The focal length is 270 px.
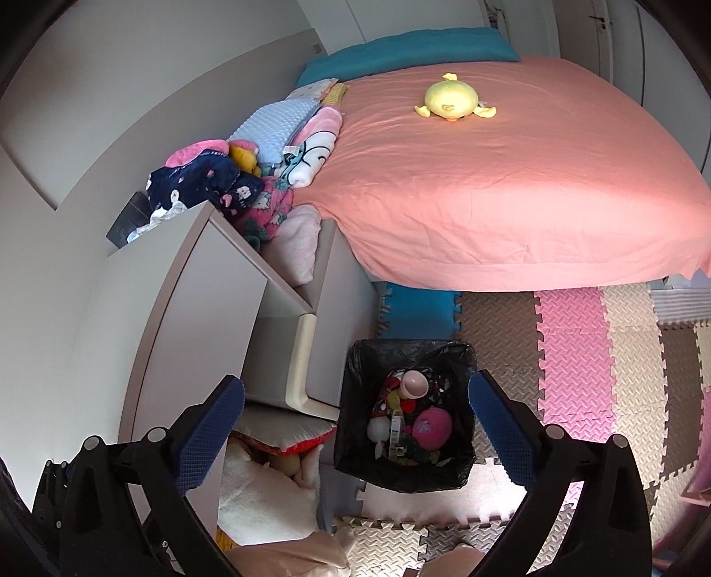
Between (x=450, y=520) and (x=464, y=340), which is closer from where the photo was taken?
(x=450, y=520)

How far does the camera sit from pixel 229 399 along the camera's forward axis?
0.096 m

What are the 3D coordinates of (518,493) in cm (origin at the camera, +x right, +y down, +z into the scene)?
(47.7, 56.8, 53.8)

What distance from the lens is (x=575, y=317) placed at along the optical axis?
2.318ft

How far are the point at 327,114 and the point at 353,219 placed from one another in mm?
505

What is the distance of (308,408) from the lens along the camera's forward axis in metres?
0.512

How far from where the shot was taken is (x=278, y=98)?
1190 millimetres

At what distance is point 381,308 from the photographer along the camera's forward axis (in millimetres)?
1013

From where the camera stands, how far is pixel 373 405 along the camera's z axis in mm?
782

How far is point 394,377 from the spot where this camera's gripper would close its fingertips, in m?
0.700

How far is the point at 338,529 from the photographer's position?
63.8 centimetres

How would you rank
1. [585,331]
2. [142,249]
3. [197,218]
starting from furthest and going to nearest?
[585,331], [142,249], [197,218]

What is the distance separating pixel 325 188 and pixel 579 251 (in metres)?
0.744

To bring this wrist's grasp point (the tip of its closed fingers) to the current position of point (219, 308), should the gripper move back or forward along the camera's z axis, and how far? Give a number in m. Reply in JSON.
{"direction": "forward", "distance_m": 0.208}

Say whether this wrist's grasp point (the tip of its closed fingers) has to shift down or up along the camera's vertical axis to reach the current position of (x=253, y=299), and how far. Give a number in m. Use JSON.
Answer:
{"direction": "up", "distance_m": 0.037}

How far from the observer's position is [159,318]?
0.246 m

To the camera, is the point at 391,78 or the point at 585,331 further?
the point at 391,78

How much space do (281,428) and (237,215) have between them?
0.569 m

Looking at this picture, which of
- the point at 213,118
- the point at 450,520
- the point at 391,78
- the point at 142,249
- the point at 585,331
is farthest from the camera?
the point at 391,78

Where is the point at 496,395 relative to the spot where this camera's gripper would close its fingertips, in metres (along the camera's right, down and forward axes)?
(0.051, -0.001, -0.041)

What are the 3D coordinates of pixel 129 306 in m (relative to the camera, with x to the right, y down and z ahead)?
(-0.302, 0.009, 0.272)

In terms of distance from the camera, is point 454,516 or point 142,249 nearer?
point 142,249

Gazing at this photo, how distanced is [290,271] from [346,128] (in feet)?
2.057

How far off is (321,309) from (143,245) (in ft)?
1.305

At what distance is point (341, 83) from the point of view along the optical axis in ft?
3.782

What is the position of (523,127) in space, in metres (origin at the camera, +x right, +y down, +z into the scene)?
(0.508, -0.522, 0.587)

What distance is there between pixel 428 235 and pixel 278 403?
1.763 feet
